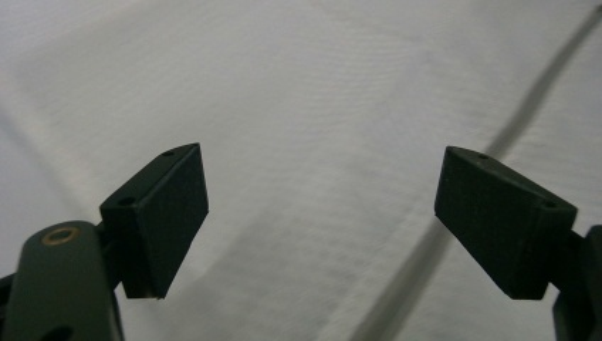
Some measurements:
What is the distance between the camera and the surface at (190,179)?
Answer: About 94mm from the camera.
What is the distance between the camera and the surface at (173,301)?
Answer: About 130mm from the camera.
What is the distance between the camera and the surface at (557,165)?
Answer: About 177mm from the camera.
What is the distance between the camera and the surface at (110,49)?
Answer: About 214mm from the camera.
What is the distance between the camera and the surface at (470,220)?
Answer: About 90mm from the camera.
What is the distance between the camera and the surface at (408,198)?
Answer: About 161mm from the camera.
